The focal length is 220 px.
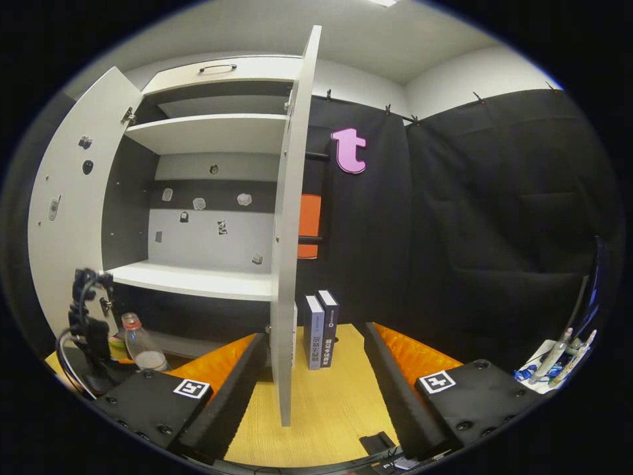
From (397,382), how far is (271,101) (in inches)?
29.85

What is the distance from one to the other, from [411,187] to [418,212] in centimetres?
16.4

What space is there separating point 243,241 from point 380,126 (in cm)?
99.2

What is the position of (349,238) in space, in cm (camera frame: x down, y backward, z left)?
(0.5, -94.4, -15.1)

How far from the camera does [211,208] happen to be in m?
0.66

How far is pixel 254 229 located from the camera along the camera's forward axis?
2.292ft

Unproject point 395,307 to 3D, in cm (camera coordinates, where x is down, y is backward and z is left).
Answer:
(42.2, -101.3, -42.4)

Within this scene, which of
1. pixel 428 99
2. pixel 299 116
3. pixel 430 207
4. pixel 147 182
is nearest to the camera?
pixel 299 116

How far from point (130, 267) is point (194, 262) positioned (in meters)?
0.25

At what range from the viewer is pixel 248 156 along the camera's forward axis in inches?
26.53

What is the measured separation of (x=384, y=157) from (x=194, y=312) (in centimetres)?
118.6

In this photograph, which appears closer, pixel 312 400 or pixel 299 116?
pixel 299 116

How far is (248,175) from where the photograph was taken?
0.68m

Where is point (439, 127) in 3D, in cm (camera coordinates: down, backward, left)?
(-66.2, -83.4, -65.7)

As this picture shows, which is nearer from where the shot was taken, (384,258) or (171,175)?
(171,175)

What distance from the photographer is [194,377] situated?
0.228 ft

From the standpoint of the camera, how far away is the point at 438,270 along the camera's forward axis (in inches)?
34.01

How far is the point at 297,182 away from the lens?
176mm

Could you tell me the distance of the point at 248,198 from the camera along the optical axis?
2.253ft

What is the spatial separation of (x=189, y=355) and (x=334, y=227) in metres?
0.79

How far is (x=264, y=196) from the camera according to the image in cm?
69.8

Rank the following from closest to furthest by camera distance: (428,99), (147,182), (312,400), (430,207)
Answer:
(312,400)
(147,182)
(430,207)
(428,99)

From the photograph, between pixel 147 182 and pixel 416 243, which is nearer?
pixel 147 182
